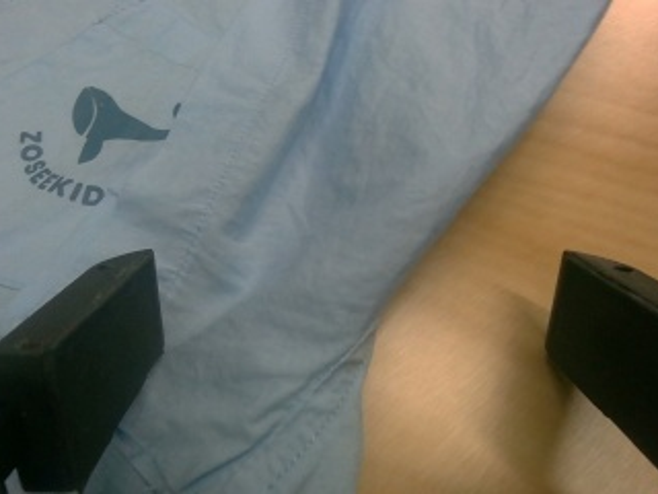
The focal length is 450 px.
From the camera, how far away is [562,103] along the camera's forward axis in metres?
0.136

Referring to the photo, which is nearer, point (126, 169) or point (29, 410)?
point (29, 410)

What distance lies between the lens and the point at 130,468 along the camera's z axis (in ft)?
0.259

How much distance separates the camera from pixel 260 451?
0.264 feet

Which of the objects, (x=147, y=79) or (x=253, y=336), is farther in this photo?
(x=147, y=79)

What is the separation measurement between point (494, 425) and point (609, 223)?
0.062 m

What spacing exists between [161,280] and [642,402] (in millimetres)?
87

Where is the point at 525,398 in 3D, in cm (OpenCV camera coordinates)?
(4.2, 3.2, 9.7)

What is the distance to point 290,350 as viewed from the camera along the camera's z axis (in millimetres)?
88

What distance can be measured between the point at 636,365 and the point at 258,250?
0.070m

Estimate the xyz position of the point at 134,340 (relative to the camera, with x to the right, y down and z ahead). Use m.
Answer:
(-0.033, 0.016, 0.075)

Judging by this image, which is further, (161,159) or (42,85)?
(42,85)

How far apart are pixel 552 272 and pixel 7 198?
0.135 metres

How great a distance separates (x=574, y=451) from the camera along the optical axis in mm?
92

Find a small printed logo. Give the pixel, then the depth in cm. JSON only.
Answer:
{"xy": [89, 138], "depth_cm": 11.8}

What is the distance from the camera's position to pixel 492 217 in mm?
117

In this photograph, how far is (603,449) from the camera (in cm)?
9.2

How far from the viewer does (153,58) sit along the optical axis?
137mm
